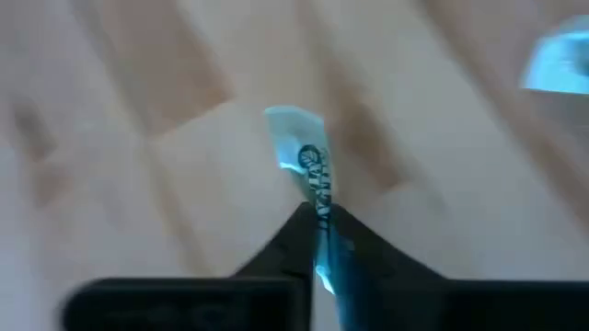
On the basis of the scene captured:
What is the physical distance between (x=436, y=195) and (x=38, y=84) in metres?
0.173

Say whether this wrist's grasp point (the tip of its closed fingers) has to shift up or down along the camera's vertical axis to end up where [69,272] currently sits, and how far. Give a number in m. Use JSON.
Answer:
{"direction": "down", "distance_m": 0.020}

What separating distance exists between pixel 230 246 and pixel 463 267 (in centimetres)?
8.3

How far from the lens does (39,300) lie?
0.360 feet

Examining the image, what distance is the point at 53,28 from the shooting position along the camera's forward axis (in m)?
0.135

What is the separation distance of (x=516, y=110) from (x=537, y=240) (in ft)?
0.161

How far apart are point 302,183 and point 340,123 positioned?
28 mm

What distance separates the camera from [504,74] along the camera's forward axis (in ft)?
0.388

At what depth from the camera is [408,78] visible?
120 millimetres

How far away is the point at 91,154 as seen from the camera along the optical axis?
0.397 ft

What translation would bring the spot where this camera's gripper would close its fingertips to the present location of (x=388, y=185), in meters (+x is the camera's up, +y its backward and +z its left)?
(0.013, -0.002, -0.024)

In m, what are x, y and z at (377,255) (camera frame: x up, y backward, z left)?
(-0.020, -0.068, -0.019)

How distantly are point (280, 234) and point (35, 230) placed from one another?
104 millimetres

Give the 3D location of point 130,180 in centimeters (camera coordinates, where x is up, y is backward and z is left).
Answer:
(-0.5, -11.8, 6.6)

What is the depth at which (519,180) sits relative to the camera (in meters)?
0.109

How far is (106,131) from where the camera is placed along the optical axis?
0.403 feet

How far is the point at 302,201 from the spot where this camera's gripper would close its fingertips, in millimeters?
11

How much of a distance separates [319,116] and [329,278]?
0.199ft

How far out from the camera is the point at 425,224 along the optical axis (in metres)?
0.108

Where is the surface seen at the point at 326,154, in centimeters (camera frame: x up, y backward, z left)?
(0.6, -11.3, -1.1)

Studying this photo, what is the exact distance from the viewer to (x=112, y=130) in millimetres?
123

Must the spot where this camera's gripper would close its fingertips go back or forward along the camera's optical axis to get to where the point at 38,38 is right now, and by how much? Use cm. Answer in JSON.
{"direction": "forward", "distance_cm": 2.5}
